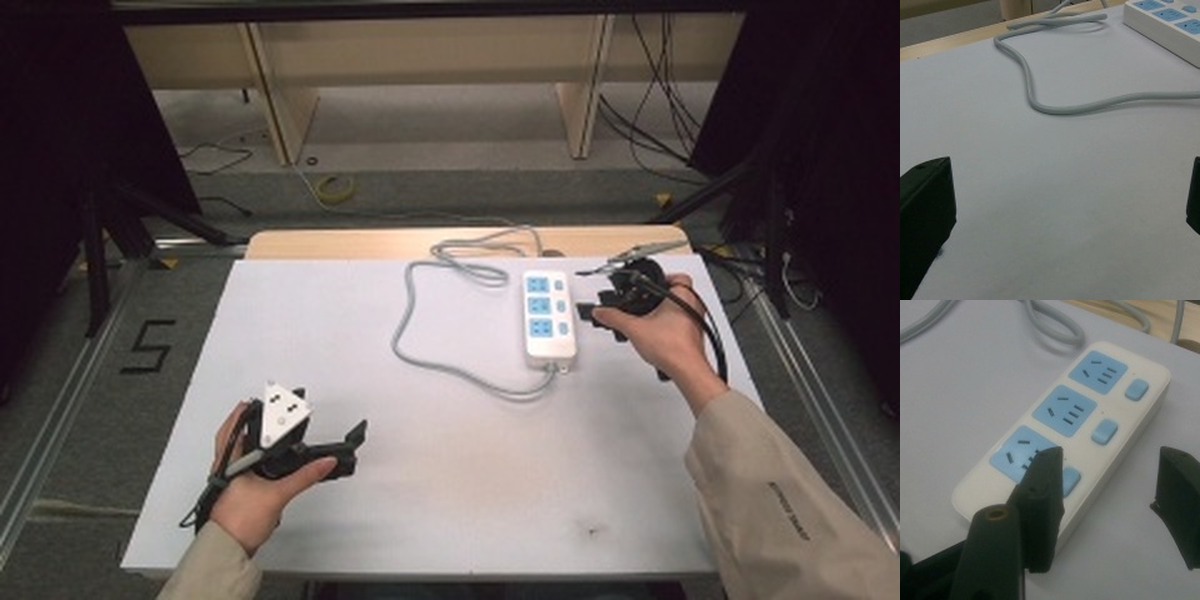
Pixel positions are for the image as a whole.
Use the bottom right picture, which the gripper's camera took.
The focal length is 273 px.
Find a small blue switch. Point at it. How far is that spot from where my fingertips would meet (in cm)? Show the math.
Where the fingertips would meet: pixel (1108, 465), depth ≈ 11.2 cm
Small blue switch: pixel (1104, 431), depth ≈ 17.7 cm
Forward = object depth − fingertip depth = 17.7 − 11.2 = 6.5 cm
Right of the fingertips ≈ 0.2 cm
Down from the fingertips ≈ -1.8 cm
Total distance = √(forward² + right² + down²) = √(6.5² + 0.2² + (-1.8)²) = 6.7 cm
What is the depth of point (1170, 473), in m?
0.090
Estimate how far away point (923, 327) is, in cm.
27.9
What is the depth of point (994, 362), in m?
0.252
